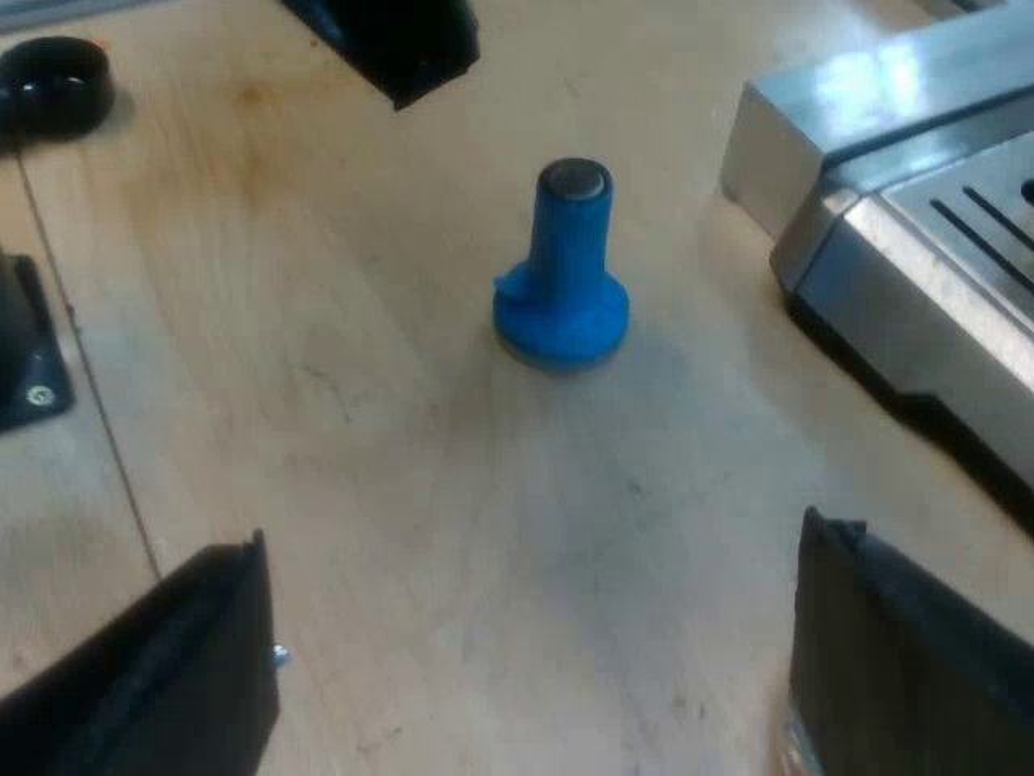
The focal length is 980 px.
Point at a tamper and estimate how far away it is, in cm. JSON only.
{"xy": [563, 267], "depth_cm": 33.2}
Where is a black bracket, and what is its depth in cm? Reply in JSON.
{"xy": [25, 348], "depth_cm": 33.9}
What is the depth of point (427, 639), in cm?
29.0
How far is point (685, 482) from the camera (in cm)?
33.0
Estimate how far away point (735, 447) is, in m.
0.340
